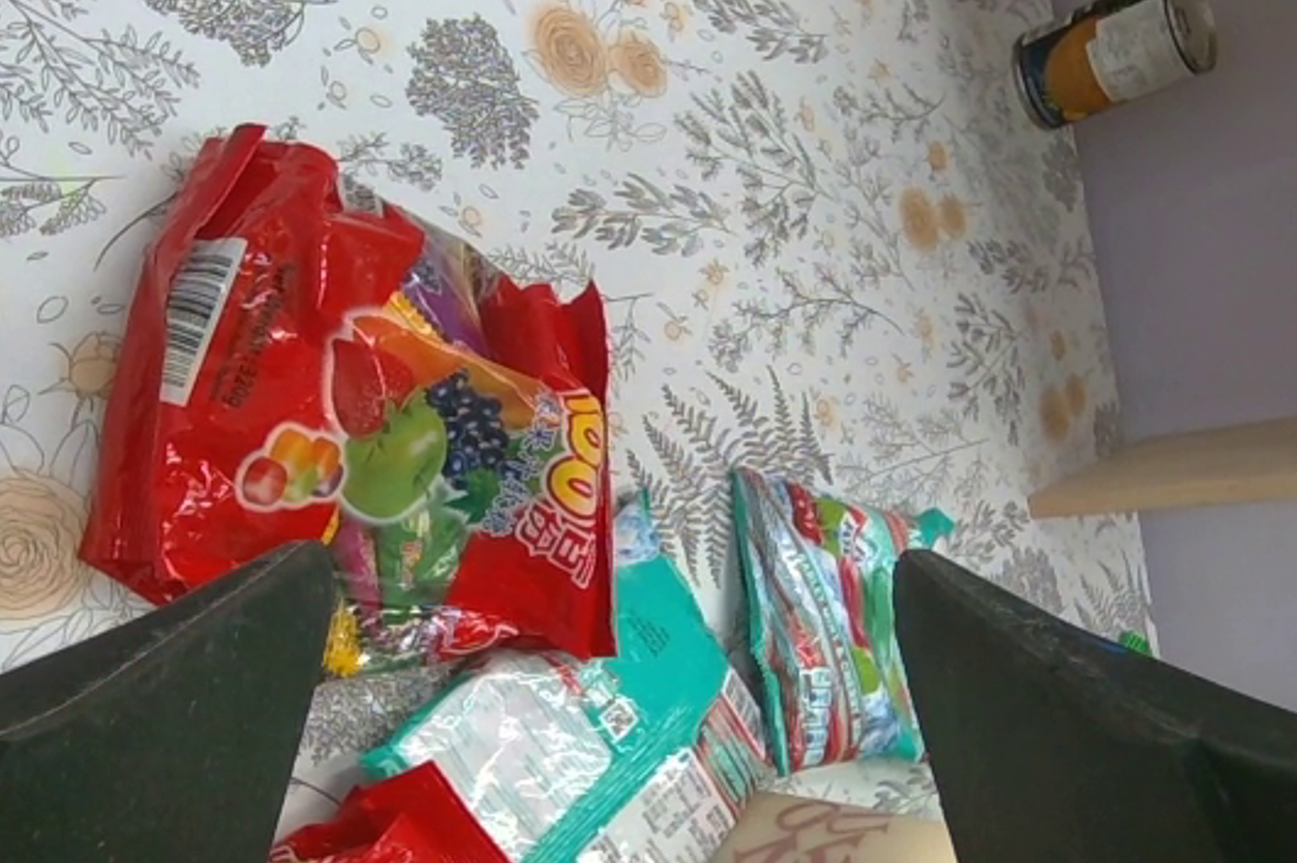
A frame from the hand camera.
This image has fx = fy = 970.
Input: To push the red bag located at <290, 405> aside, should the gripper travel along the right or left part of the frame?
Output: Left.
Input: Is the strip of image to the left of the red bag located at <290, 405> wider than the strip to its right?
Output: No.
